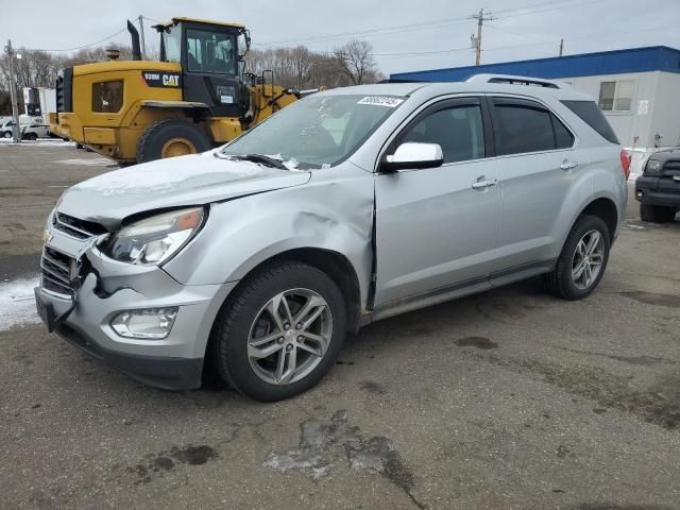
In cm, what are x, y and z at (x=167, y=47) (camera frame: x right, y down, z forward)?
(-362, -436, 1214)

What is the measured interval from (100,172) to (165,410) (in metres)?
14.4

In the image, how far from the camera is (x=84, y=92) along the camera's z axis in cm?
1105

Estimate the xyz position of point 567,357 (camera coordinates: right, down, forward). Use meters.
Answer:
(1.56, 0.70, 3.96)

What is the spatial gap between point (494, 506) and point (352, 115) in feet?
8.52

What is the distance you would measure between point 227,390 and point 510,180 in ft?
8.09

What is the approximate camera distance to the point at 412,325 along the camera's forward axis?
4508 millimetres

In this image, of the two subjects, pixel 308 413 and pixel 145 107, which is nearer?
pixel 308 413

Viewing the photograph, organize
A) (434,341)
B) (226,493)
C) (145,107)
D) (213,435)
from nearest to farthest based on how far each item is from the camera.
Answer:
(226,493)
(213,435)
(434,341)
(145,107)

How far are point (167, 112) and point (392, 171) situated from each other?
902 cm

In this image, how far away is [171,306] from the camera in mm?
2770

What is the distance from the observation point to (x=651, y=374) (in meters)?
3.72

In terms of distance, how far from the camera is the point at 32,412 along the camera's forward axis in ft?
10.2

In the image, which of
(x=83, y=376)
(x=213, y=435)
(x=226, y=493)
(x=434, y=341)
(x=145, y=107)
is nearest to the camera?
(x=226, y=493)

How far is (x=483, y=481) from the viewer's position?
2611 mm

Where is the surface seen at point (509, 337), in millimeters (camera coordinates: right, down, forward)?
(1258, 611, 4297)

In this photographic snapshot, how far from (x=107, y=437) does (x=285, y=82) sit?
6062cm

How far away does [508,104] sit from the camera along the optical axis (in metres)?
4.38

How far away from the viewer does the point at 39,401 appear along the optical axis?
322 centimetres

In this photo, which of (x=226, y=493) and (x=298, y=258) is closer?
(x=226, y=493)

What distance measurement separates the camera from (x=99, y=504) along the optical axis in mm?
2418

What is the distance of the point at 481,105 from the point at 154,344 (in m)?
2.82

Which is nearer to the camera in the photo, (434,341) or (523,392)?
(523,392)
